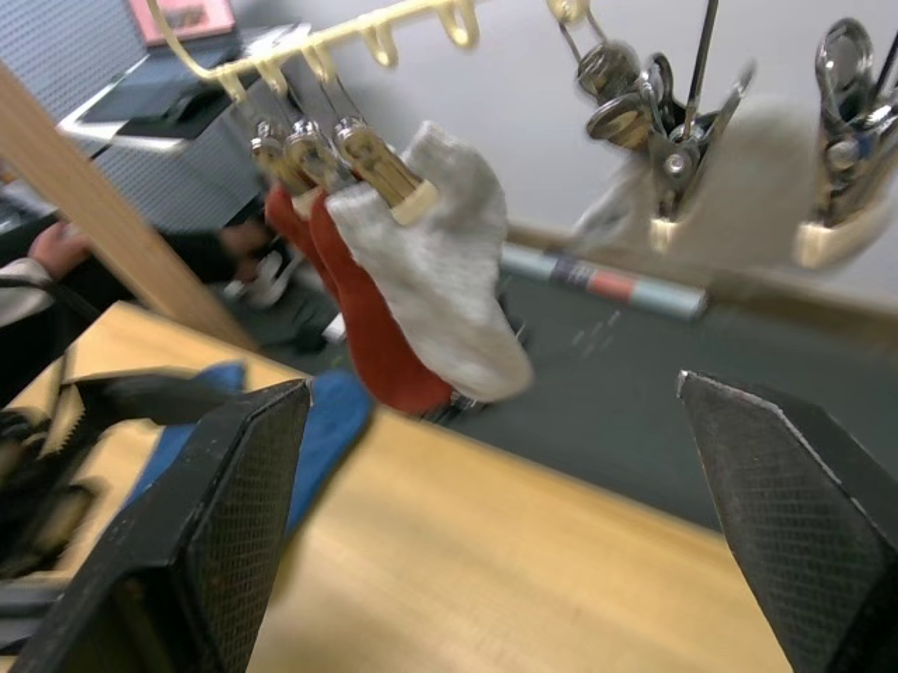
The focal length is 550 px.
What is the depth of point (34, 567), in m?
0.193
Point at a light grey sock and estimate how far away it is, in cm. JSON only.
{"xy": [431, 267], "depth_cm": 25.1}
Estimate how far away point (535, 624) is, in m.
0.279
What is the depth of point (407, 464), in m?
0.355
